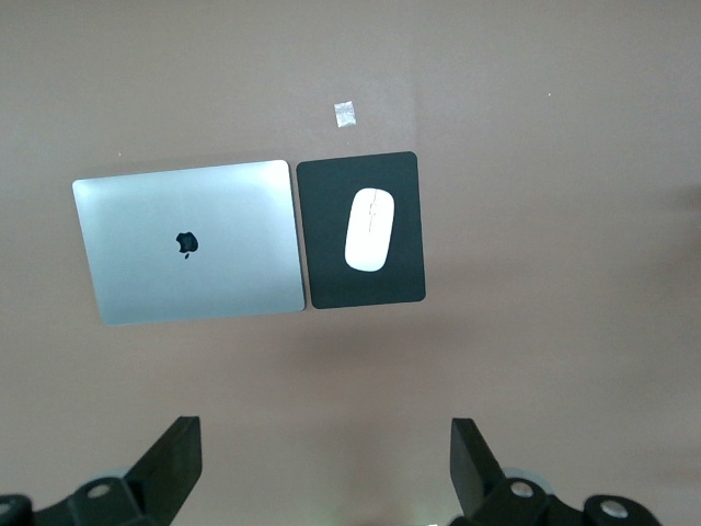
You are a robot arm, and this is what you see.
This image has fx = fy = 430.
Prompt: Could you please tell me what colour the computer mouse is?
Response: The computer mouse is white.

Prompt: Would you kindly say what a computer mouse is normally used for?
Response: Moving a pointer on a screen.

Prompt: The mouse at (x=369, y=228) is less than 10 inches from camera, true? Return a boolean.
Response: False

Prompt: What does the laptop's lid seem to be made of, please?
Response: The laptop's lid seems to be made of metal.

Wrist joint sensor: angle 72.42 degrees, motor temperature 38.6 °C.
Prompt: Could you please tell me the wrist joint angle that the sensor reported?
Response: 72.42 degrees

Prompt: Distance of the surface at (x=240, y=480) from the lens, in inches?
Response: Around 26.7 inches.

